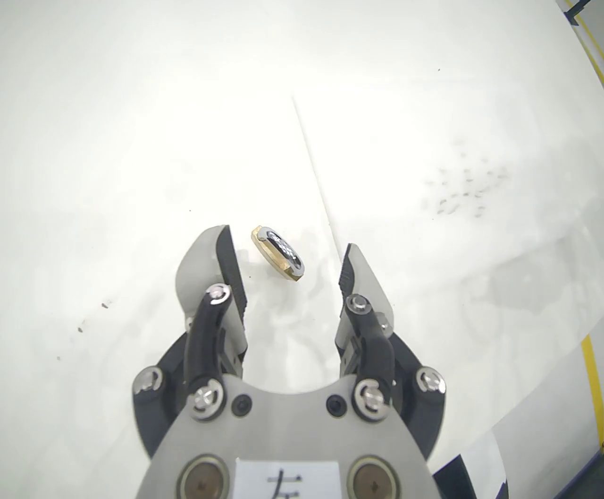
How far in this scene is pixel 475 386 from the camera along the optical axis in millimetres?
207

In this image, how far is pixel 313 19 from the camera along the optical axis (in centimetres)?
20.5

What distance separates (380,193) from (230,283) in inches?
6.25

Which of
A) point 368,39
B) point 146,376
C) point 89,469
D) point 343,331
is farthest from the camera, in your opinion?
point 368,39

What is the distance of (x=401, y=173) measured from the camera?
20.4 centimetres

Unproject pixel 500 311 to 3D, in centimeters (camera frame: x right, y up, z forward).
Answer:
(20.9, -6.3, 21.7)

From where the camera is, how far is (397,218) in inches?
7.87

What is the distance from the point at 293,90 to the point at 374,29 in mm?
125

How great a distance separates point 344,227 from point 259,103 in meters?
0.127

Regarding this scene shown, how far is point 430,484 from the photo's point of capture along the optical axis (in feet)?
0.154

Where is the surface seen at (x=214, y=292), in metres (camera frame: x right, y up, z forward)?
(-0.031, -0.017, 0.090)

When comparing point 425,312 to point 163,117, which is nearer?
point 163,117

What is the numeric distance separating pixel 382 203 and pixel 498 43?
0.983 feet

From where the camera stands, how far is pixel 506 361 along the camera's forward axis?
216mm

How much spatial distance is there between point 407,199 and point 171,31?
252mm

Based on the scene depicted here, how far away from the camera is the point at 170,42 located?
17.6 cm

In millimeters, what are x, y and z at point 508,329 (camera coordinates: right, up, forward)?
(221, -82, 218)

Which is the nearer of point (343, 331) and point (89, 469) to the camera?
point (343, 331)

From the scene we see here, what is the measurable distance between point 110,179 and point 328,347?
211 mm

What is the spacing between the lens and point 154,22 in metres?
0.175

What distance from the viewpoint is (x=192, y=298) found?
9.5 centimetres

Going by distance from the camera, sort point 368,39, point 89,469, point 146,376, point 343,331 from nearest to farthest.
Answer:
1. point 146,376
2. point 343,331
3. point 89,469
4. point 368,39

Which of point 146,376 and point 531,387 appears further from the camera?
point 531,387
